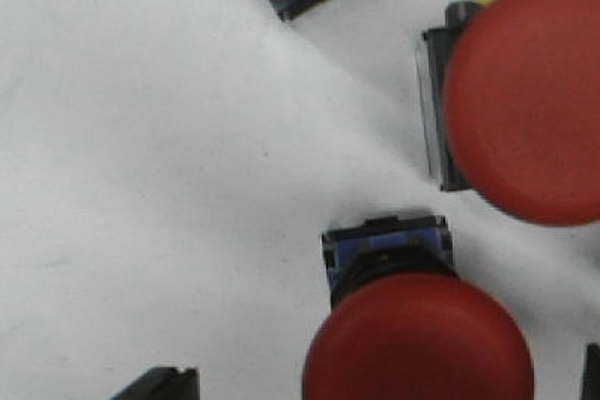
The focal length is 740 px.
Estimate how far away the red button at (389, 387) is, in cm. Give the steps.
Real size ≈ 3.8 cm
Edge pixels: (303, 387), (533, 387)
Apparent size = 533 − 303 = 230 px
Depth = focal length × real size / apparent size = 740 × 3.8 / 230 = 12.2 cm
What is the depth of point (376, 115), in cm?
18.6
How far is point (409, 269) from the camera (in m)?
0.15
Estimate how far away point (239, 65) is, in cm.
18.2
